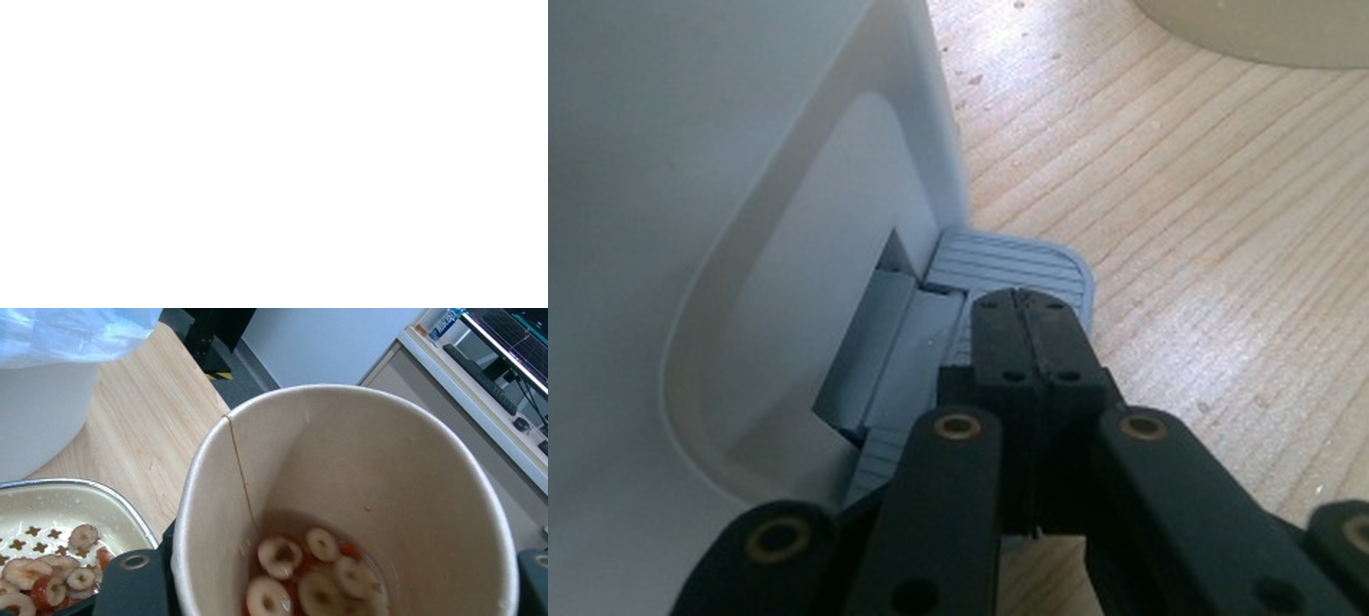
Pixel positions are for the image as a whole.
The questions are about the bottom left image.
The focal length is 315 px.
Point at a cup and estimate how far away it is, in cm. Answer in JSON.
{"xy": [394, 502], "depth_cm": 11.3}
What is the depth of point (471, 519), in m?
0.077
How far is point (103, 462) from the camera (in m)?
0.361
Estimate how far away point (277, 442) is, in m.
0.105
